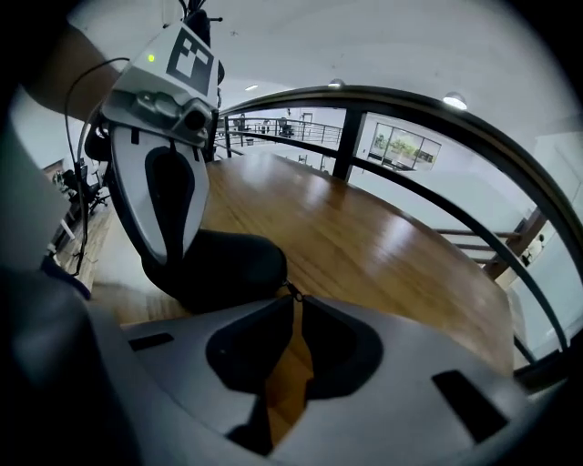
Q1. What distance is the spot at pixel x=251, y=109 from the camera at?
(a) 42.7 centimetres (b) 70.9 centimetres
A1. (b)

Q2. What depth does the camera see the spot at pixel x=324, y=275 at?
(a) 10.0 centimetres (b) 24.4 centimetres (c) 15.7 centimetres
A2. (c)

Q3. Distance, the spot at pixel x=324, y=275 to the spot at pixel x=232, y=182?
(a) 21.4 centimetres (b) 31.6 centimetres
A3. (b)

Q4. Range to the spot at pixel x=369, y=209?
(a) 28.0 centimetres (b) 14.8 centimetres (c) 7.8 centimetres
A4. (a)

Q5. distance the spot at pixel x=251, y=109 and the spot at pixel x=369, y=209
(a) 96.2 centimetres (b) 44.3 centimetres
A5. (a)

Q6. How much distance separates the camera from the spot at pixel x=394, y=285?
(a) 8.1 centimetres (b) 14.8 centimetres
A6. (b)

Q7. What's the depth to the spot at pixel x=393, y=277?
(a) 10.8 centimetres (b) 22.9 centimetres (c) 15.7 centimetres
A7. (c)

